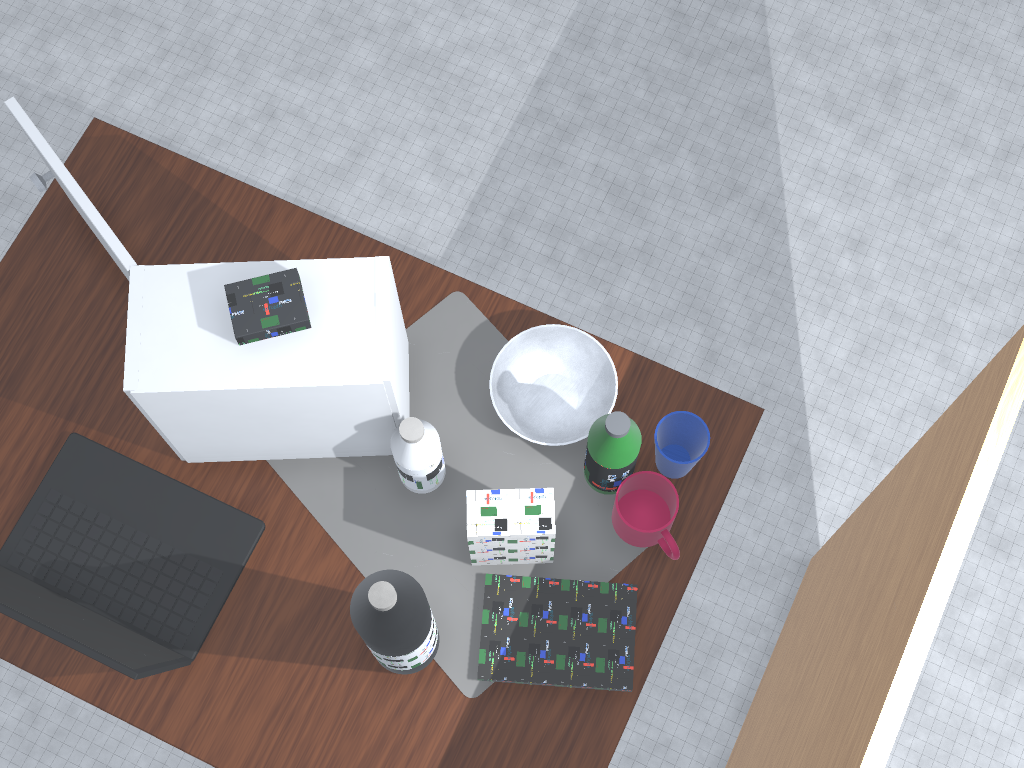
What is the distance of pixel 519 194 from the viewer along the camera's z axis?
2717 mm

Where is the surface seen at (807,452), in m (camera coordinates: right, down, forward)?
(0.536, 0.124, 2.540)

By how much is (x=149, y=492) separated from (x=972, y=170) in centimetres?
171.7

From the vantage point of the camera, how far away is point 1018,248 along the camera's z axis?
2669 mm

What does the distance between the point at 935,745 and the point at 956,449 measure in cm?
106.6

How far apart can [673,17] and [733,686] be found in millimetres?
1339

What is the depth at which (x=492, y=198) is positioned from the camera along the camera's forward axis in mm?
2714

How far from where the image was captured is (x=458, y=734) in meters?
1.770

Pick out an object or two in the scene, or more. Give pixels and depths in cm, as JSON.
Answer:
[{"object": "laptop", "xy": [123, 560], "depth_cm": 183.4}, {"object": "book", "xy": [558, 632], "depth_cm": 179.1}]

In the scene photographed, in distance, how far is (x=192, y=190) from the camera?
79.74 inches

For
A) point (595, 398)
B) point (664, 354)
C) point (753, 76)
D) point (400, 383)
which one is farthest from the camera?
point (753, 76)

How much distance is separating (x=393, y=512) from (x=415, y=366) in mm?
208

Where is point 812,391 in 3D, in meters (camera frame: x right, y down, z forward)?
(0.553, 0.014, 2.578)

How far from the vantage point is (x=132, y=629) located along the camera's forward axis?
1.805m

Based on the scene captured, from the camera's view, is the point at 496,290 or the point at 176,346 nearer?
the point at 176,346

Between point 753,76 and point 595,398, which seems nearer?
point 595,398

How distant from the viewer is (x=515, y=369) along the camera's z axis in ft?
6.256

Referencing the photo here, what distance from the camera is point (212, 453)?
185.2 cm
